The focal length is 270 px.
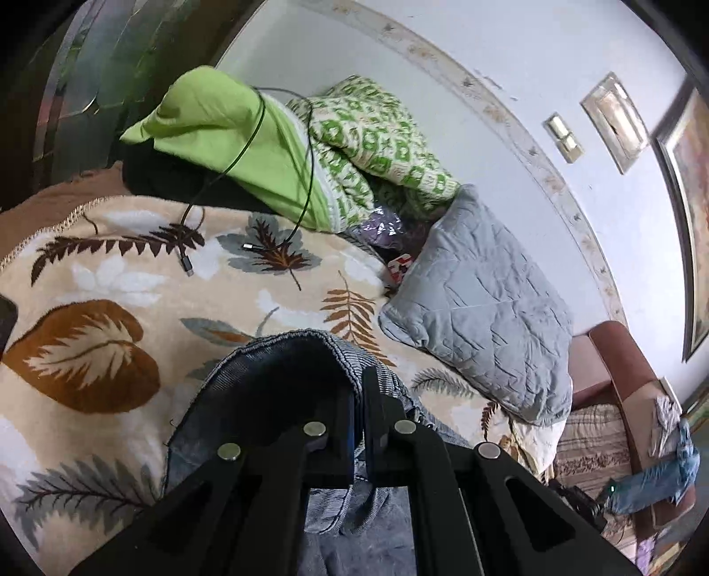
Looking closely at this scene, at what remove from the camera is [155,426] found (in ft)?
0.518

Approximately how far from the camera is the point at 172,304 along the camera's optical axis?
23.9cm

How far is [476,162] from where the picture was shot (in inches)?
27.54

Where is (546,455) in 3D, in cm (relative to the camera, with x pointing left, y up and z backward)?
(-52.4, -40.9, -51.6)

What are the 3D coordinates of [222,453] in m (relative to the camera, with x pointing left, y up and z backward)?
(0.038, -0.043, -0.064)

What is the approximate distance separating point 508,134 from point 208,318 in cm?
91.1

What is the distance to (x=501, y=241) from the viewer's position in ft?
1.807

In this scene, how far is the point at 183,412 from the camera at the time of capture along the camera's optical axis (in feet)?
0.598

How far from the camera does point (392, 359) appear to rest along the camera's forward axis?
1.451 ft

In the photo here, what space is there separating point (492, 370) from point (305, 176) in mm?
508

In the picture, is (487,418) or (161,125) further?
(487,418)

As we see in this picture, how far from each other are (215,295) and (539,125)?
98.3 cm

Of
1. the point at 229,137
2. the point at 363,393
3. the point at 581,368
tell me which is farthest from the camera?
the point at 581,368

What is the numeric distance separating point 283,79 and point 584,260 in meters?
1.268

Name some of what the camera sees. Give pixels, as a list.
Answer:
- cable (244, 150)
- pants (284, 355)

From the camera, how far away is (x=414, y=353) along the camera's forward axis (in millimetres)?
501

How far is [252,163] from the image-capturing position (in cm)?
32.5

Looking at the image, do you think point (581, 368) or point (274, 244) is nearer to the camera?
point (274, 244)
